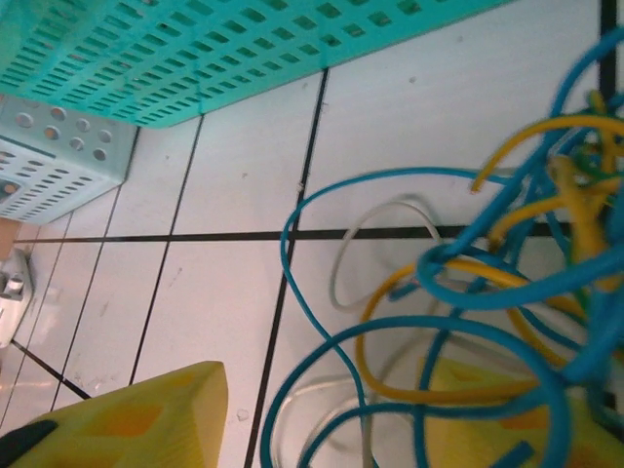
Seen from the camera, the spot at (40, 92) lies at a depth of 203 mm.
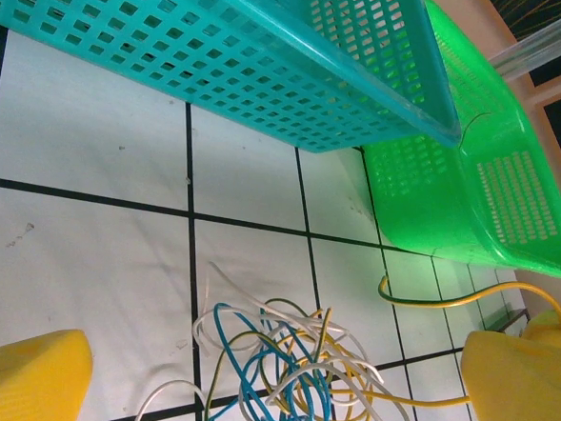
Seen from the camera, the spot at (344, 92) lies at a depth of 211 mm.
